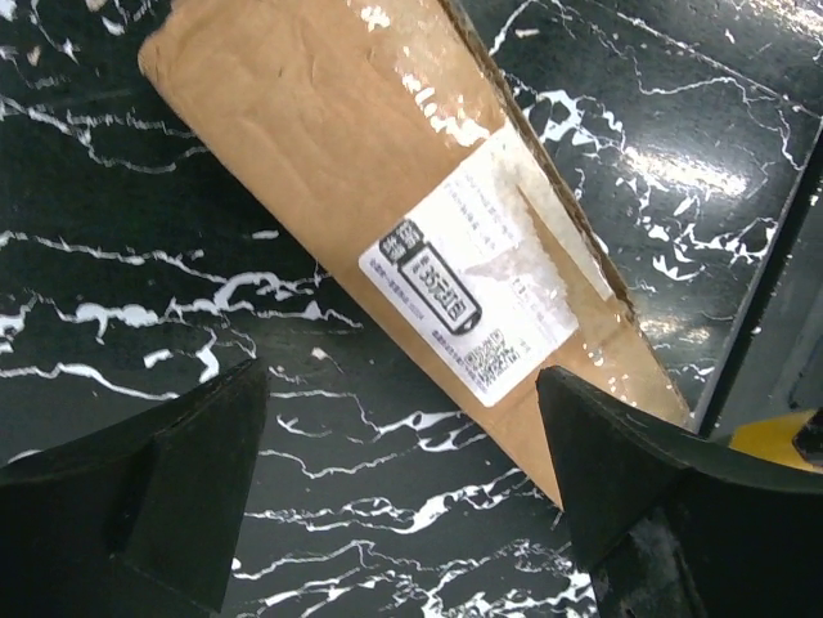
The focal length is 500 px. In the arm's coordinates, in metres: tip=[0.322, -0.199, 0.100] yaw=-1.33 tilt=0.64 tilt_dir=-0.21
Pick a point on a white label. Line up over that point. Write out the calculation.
White label: at (464, 267)
Spot straight below the gripper: (348, 301)
Gap right in the picture ≈ 0.024 m
Gap up in the picture ≈ 0.030 m
Picture right, in the arm's axes = (cos(yaw), sin(yaw)) = (cos(-1.33), sin(-1.33)) = (0.238, -0.971)
Picture up, in the arm's axes = (-sin(yaw), cos(yaw)) = (0.971, 0.238)
Move = gap right · picture right + gap up · picture up = 0.024 · (0.238, -0.971) + 0.030 · (0.971, 0.238) = (0.035, -0.016) m
Target = tip + move = (0.322, -0.199) + (0.035, -0.016) = (0.357, -0.215) m
Length of the move = √(0.035² + (-0.016)²) = 0.038 m
Lined up to begin with (within 0.02 m)? 0.038 ≥ 0.02, so no
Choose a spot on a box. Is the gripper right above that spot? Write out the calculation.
Box: at (367, 119)
Spot straight below the gripper: (348, 301)
Gap right in the picture ≈ -0.009 m (measured in the arm's xy plane; from this camera angle, the point appears right of the landing spot)
Gap up in the picture ≈ 0.072 m
Picture right, in the arm's axes = (cos(yaw), sin(yaw)) = (cos(-1.33), sin(-1.33)) = (0.238, -0.971)
Picture up, in the arm's axes = (-sin(yaw), cos(yaw)) = (0.971, 0.238)
Move = gap right · picture right + gap up · picture up = -0.009 · (0.238, -0.971) + 0.072 · (0.971, 0.238) = (0.068, 0.026) m
Target = tip + move = (0.322, -0.199) + (0.068, 0.026) = (0.390, -0.173) m
Length of the move = √(0.068² + 0.026²) = 0.073 m
Lined up (within 0.02 m)? 0.073 ≥ 0.02, so no
